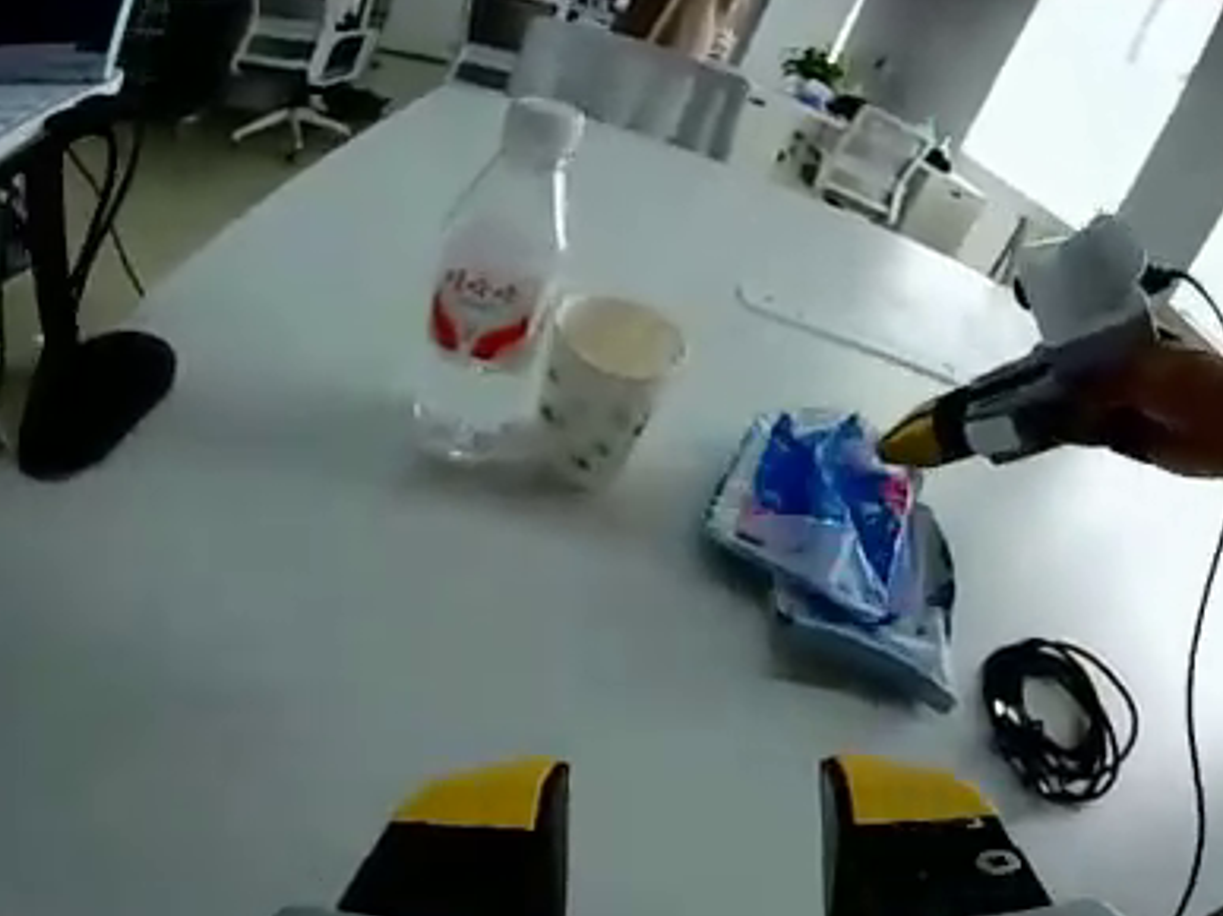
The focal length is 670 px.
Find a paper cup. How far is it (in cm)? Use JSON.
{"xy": [602, 421], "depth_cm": 30.5}
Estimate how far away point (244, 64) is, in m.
1.948
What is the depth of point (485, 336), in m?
0.273
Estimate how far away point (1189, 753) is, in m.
0.356
